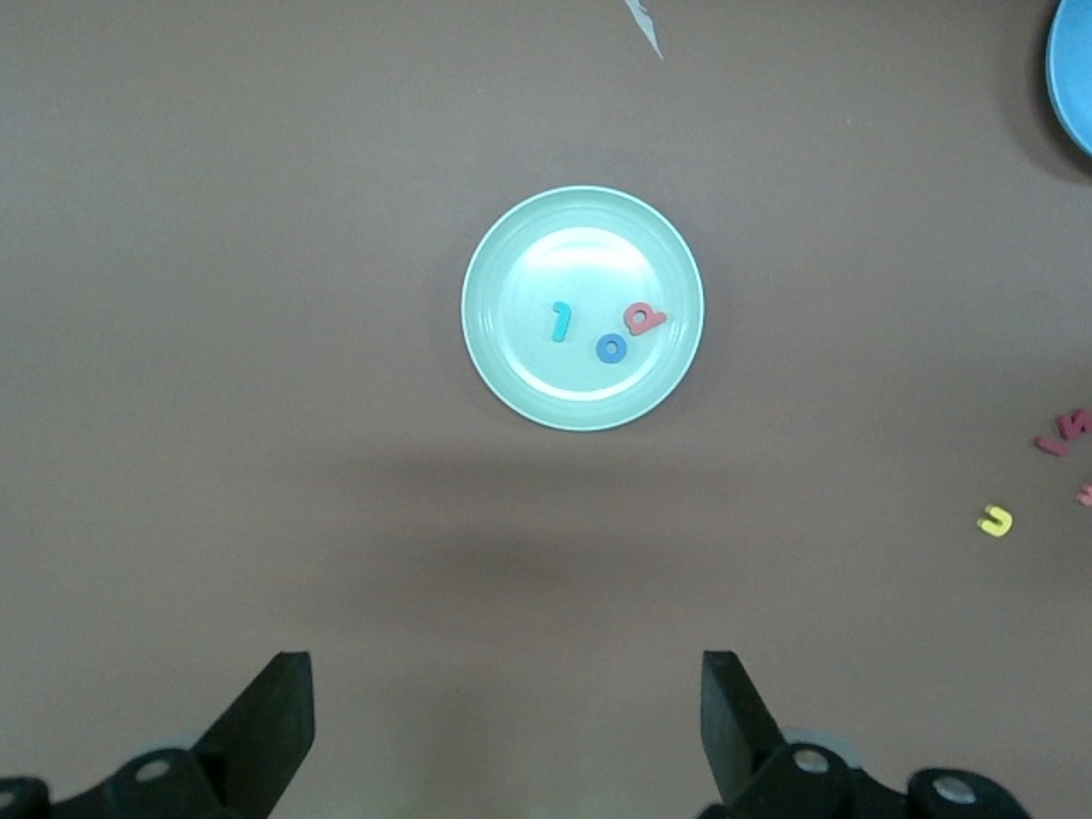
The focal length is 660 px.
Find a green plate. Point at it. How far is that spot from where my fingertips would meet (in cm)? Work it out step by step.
Where the fingertips would meet: pixel (509, 667), depth ~ 16.4 cm
Green plate: pixel (546, 255), depth ~ 55.2 cm
Forward = object depth - fingertip depth = 55.2 - 16.4 = 38.8 cm
Right of the fingertips ~ 0.7 cm
Down from the fingertips ~ -19.7 cm
Distance = sqrt(forward**2 + right**2 + down**2) = sqrt(38.8**2 + 0.7**2 + (-19.7)**2) = 43.5 cm
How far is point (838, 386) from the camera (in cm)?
57.5
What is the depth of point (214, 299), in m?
0.565
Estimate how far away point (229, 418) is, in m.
0.581
